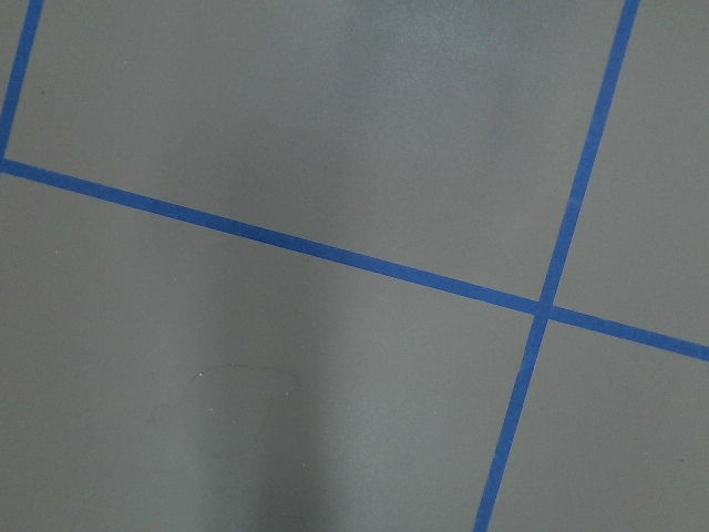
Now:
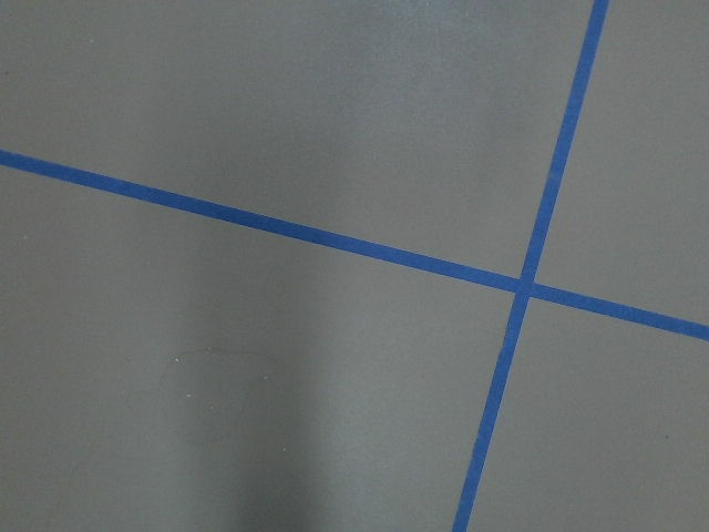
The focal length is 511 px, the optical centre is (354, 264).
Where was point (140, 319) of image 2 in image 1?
[165, 334]
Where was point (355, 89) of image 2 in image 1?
[379, 113]
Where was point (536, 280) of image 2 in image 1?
[555, 303]
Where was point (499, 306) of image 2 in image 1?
[517, 328]
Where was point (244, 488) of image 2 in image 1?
[263, 501]
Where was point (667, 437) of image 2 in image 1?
[683, 460]
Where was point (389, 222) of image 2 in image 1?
[411, 243]
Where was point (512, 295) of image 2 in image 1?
[531, 317]
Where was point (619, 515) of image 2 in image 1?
out of view
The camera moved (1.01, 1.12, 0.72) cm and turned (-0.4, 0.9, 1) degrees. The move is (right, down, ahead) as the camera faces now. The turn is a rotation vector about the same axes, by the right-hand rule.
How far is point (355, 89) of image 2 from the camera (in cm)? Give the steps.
Match in image 1: (379, 113)
Lens distortion: small
With the camera's turn undone = (379, 113) rotated by (0.4, -0.9, -1) degrees = (368, 109)
Shift in y = 109 - 89 = 20 px
Pixels from centre = 109 - 264 = -155 px
Depth = (focal length × move down - pixels from centre × move ahead) / shift = (511 × 1.12 - (-155) × 0.72) / 20 = (572.32 - (-111.6)) / 20 = 683.92 / 20 = 34.2 cm
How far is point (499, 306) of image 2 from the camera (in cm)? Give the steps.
Match in image 1: (517, 328)
Lens distortion: small
With the camera's turn undone = (517, 328) rotated by (0.4, -0.9, -1) degrees = (509, 321)
Shift in y = 321 - 306 = 15 px
Pixels from centre = 321 - 264 = 57 px
Depth = (focal length × move down - pixels from centre × move ahead) / shift = (511 × 1.12 - 57 × 0.72) / 15 = (572.32 - 41.04) / 15 = 531.28 / 15 = 35.4 cm
